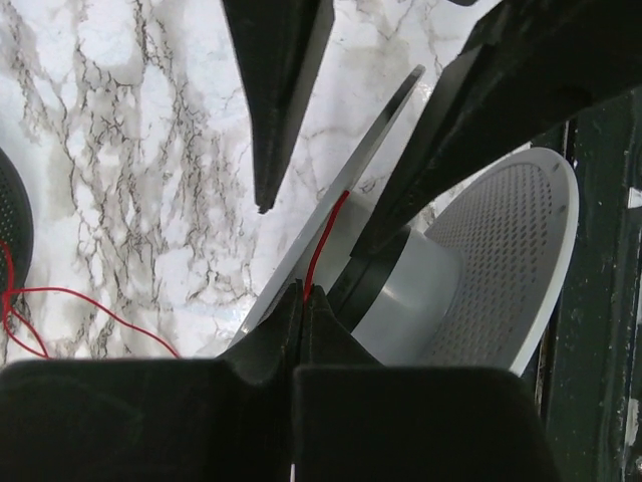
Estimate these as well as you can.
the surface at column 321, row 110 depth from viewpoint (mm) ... 301
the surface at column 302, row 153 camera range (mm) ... 299
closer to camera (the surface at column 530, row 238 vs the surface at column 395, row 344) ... surface at column 530, row 238
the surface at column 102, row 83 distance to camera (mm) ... 295
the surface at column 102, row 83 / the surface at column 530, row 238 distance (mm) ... 312
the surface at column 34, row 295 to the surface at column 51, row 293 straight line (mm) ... 13
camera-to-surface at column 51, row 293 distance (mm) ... 290
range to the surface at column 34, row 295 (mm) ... 289
